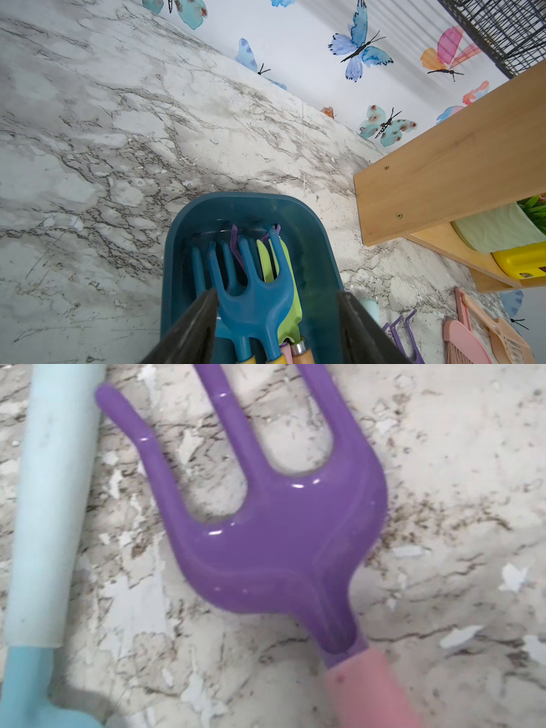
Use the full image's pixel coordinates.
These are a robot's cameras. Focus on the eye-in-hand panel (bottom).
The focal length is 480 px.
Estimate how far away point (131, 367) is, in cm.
19.0
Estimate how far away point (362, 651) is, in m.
0.131
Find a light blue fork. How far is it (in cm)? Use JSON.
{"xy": [47, 518], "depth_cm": 15.8}
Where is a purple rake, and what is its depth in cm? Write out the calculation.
Location: (280, 510)
Edges: (205, 598), (387, 507)
Span in the image = √((387 - 205)² + (598 - 507)²) = 203 px
Real span ≈ 6.2 cm
Depth = focal length · real span / span in the image = 480 · 6.2 / 203 = 14.7 cm
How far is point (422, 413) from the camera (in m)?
0.158
